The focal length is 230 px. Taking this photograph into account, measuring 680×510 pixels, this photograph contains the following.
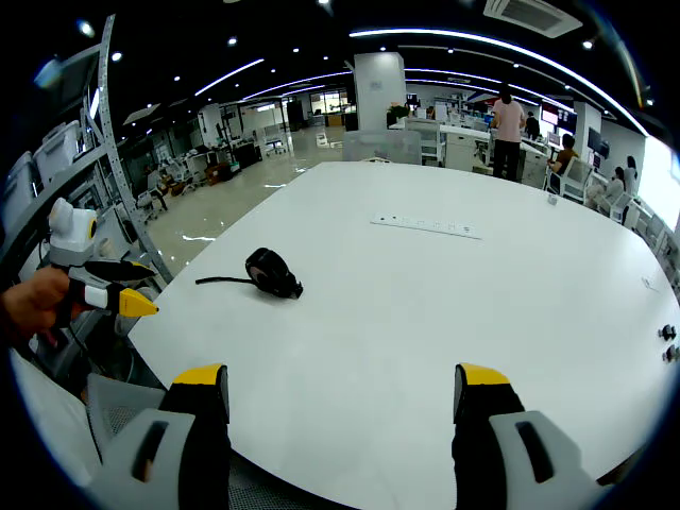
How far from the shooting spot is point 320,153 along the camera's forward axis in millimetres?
4632

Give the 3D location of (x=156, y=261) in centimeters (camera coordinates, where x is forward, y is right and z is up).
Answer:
(75.5, -85.6, -0.3)

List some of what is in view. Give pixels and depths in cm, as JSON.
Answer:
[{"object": "tape measure", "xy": [273, 273], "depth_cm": 37.4}]

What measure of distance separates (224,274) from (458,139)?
3108mm

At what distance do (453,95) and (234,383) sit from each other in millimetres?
7284

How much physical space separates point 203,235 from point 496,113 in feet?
13.049

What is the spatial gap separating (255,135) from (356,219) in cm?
591.2

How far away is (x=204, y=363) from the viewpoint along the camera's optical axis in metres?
0.301

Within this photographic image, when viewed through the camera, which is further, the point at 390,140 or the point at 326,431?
the point at 390,140

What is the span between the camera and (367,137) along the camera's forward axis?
1091 millimetres

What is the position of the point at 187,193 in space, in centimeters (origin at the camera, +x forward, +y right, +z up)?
(401.0, -357.0, 152.4)

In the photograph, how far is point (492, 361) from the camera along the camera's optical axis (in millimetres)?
260

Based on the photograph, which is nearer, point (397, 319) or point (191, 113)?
point (397, 319)

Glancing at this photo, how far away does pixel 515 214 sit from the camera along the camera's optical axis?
0.580 meters

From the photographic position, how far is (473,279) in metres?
0.391

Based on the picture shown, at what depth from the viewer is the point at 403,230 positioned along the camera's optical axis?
546 mm

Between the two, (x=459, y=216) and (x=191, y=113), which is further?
(x=191, y=113)

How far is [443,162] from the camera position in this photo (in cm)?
263.4
